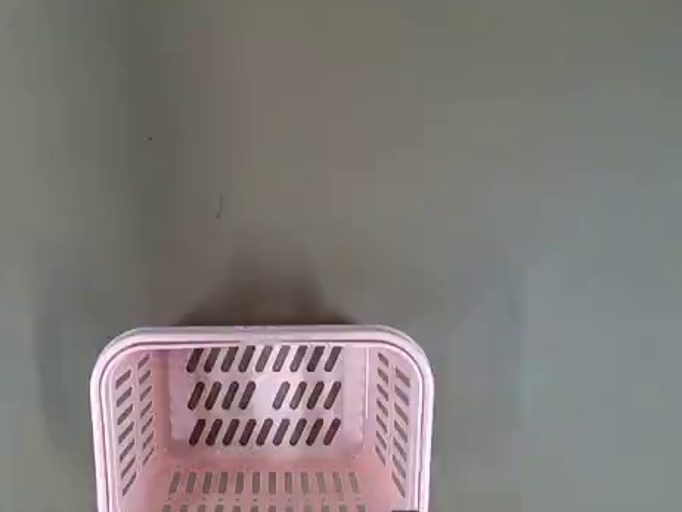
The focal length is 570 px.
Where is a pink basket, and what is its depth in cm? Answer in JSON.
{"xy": [253, 444], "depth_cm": 62.4}
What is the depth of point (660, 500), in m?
0.62
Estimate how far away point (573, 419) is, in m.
0.61
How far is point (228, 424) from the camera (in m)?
0.62
